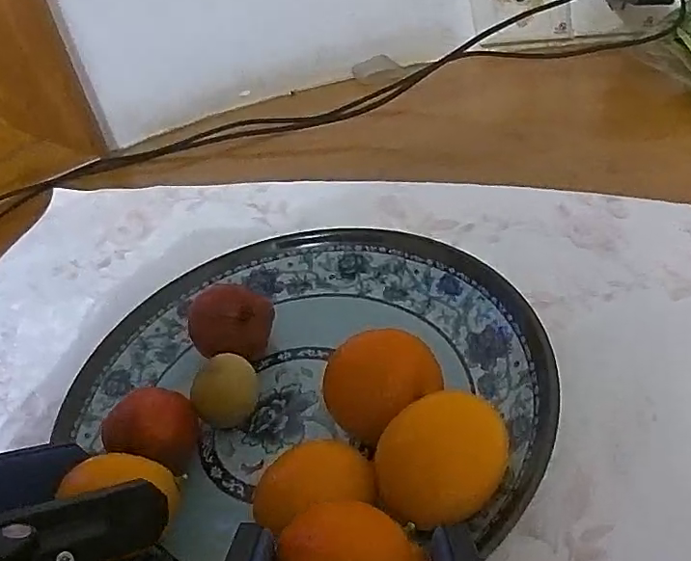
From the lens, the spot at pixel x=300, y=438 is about 7 inches away.
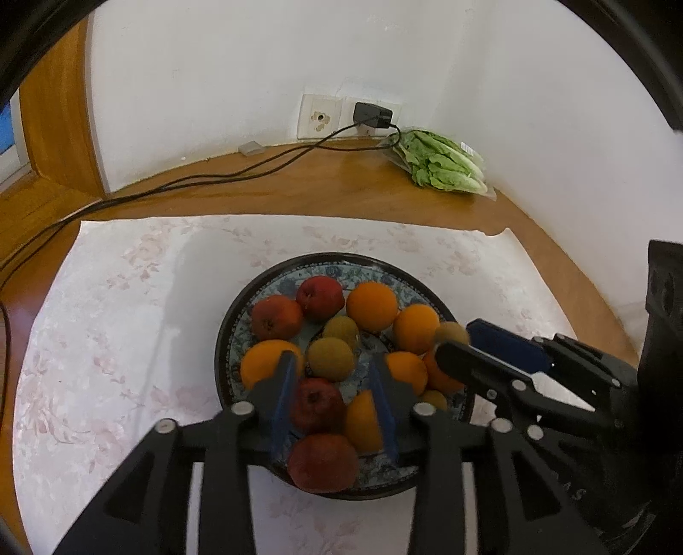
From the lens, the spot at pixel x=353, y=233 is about 11 inches away.
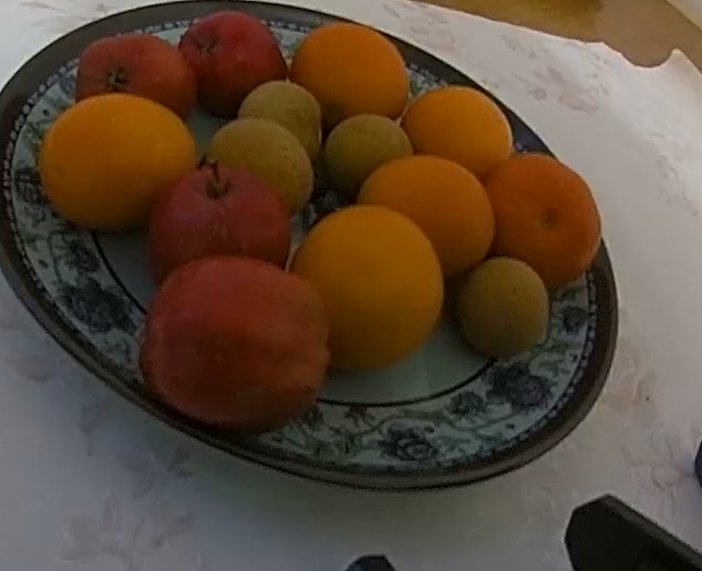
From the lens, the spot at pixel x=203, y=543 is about 5 inches away.
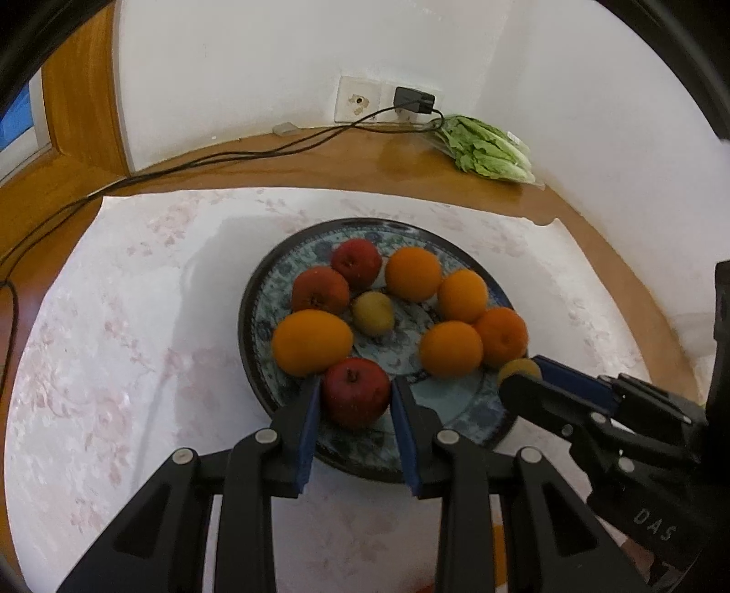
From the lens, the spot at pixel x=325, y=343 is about 5 inches away.
